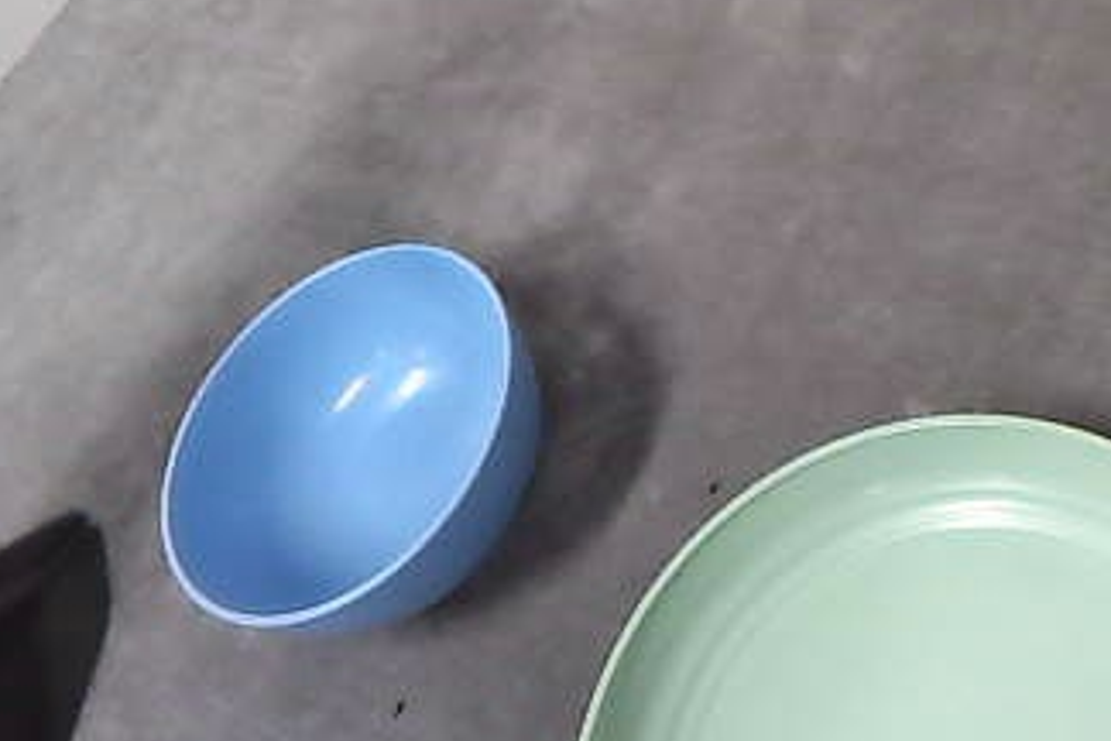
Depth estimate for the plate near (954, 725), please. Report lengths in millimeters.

403 millimeters

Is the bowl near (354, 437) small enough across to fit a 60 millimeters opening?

No

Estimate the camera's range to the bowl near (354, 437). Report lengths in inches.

22.0 inches

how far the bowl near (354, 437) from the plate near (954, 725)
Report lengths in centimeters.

24.9 centimeters

